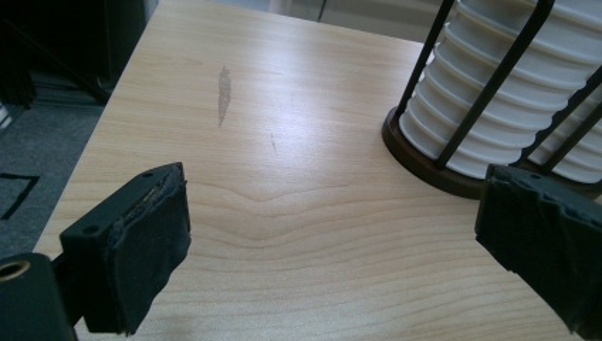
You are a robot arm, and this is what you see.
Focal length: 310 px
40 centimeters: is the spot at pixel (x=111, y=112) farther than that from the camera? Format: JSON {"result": false}
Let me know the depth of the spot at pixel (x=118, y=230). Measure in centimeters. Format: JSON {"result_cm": 6.2}
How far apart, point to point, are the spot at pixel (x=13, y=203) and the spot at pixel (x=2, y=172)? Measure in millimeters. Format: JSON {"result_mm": 133}
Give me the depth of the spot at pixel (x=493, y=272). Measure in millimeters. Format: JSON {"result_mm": 167}
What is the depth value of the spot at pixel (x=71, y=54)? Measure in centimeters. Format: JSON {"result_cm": 109.9}
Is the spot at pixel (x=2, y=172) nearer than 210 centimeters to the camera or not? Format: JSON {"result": true}
